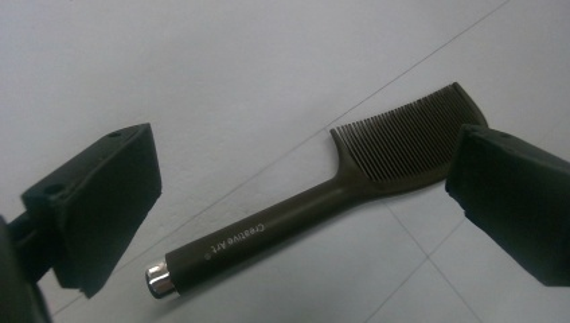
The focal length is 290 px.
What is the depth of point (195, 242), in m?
0.13
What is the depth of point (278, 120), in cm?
17.2
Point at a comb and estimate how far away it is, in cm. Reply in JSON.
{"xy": [394, 146], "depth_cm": 17.2}
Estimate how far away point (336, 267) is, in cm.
15.2
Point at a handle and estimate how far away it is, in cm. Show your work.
Position in the image: (210, 255)
Edges: (170, 276), (349, 185)
Size in pixels = sqrt((349 - 170)^2 + (276 - 185)^2) = 201 px
Physical size: about 9.5 cm
Depth = focal length * physical size / size in pixels = 290 * 9.5 / 201 = 13.7 cm
